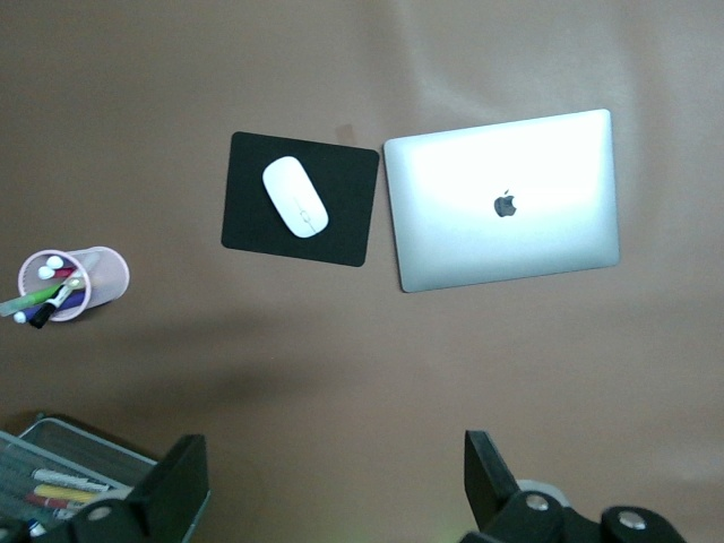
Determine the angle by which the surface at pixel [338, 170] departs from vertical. approx. 90 degrees
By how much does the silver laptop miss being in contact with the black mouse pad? approx. 1.1 cm
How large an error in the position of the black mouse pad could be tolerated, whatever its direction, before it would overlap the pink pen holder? approx. 14.2 cm
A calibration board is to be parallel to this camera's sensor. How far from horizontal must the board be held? approx. 8 degrees
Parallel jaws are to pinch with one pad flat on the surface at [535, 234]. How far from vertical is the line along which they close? approx. 0 degrees
